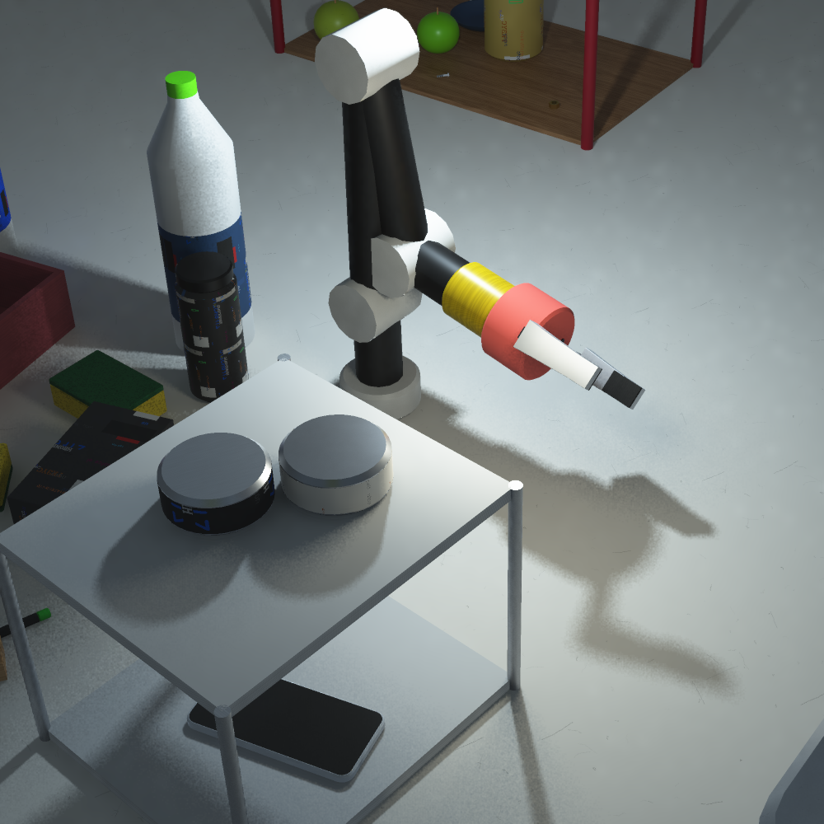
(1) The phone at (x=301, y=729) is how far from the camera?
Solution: 1.3 m
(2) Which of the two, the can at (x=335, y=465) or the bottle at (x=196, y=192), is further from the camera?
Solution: the bottle
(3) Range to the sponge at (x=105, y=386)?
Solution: 1.6 m
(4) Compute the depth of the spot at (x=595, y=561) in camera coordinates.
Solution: 1.4 m
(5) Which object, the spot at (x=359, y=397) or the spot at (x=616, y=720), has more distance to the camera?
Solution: the spot at (x=359, y=397)
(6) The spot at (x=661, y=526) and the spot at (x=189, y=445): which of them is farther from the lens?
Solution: the spot at (x=661, y=526)
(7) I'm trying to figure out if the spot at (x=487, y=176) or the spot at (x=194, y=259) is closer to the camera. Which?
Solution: the spot at (x=194, y=259)
